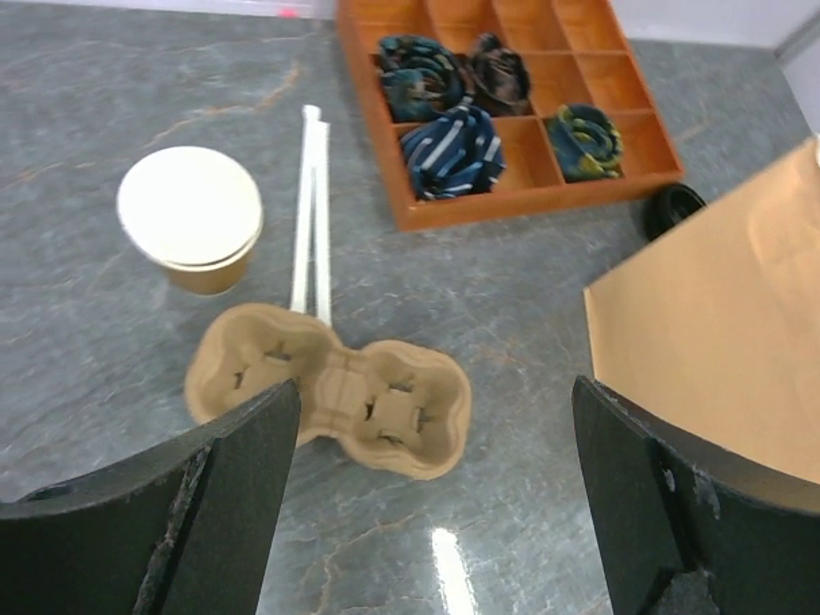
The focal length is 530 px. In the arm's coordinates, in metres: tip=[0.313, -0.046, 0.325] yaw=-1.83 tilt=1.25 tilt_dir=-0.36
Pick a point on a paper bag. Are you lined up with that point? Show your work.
Paper bag: at (727, 327)
Where the gripper would land if lowered straight down: (324, 479)
Offset right in the picture ≈ 0.266 m
Offset up in the picture ≈ 0.100 m
Picture right, in the arm's axes = (cos(yaw), sin(yaw)) = (cos(-1.83), sin(-1.83)) = (-0.256, -0.967)
Picture up, in the arm's axes = (-sin(yaw), cos(yaw)) = (0.967, -0.256)
Move = offset right × picture right + offset up × picture up = 0.266 × (-0.256, -0.967) + 0.100 × (0.967, -0.256) = (0.029, -0.283) m
Goal = tip + move = (0.313, -0.046) + (0.029, -0.283) = (0.342, -0.329) m
Distance to move = √(0.029² + (-0.283)²) = 0.284 m
Lined up (within 0.02 m)? 0.284 ≥ 0.02, so no
